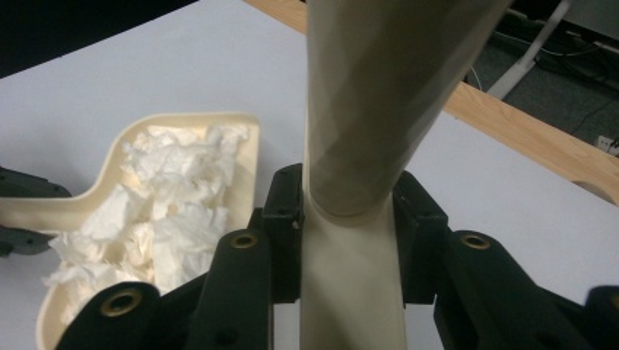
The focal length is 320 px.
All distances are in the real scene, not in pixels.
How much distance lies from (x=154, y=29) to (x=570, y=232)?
519 mm

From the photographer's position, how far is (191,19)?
0.438m

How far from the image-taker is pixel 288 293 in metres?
0.083

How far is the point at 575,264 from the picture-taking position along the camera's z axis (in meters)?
0.257

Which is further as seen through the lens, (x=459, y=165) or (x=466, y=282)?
(x=459, y=165)

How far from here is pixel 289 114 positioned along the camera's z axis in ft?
1.114

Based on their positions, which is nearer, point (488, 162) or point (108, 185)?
point (108, 185)

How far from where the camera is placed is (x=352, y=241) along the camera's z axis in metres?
0.085

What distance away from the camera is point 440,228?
0.251 ft

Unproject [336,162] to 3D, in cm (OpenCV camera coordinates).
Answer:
(0.6, -0.3, 6.5)

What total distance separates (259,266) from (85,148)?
313 millimetres

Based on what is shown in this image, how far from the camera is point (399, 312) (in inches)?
2.97

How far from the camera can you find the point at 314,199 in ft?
0.287

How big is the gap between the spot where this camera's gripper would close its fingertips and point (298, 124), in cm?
22.8

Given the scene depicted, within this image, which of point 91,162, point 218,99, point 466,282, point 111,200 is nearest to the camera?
point 466,282

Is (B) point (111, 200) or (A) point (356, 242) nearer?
(A) point (356, 242)

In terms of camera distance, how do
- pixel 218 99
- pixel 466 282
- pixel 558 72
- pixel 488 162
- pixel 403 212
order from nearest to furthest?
pixel 466 282 < pixel 403 212 < pixel 488 162 < pixel 218 99 < pixel 558 72

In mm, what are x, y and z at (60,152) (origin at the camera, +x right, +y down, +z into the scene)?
(-233, -22, 296)

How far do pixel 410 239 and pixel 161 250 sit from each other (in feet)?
0.488

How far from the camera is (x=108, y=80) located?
14.05 inches

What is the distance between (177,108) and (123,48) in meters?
0.141

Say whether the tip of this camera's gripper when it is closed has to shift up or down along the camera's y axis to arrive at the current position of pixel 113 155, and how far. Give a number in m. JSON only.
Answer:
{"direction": "up", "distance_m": 0.023}

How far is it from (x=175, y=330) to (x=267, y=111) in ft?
0.968

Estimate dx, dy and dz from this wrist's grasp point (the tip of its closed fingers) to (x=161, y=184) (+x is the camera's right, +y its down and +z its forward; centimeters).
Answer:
(-10.5, -0.3, 9.3)

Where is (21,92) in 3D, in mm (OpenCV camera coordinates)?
(-309, -90, 339)

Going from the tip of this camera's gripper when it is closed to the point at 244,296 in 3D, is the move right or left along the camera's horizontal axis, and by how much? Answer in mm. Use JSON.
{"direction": "left", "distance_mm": 21}

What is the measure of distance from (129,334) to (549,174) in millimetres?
373
